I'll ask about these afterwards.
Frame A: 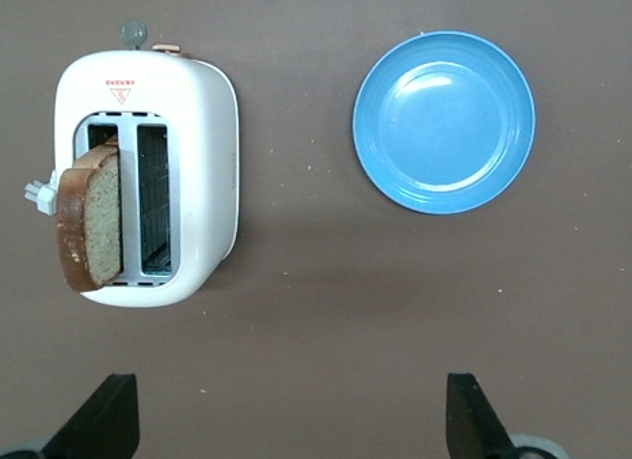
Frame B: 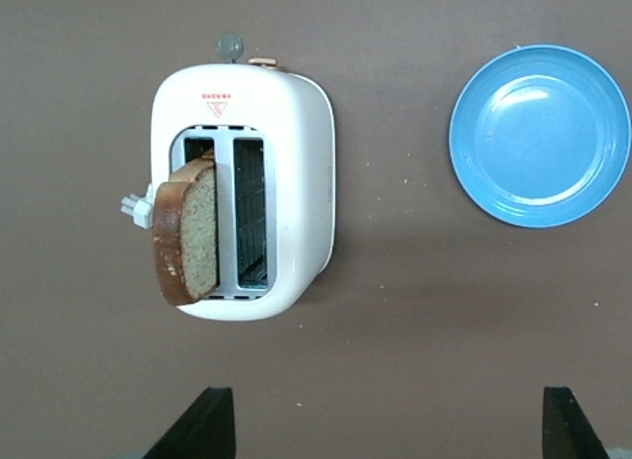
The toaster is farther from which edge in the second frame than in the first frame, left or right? left
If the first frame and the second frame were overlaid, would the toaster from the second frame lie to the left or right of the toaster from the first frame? right
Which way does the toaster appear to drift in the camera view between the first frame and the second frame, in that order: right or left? right
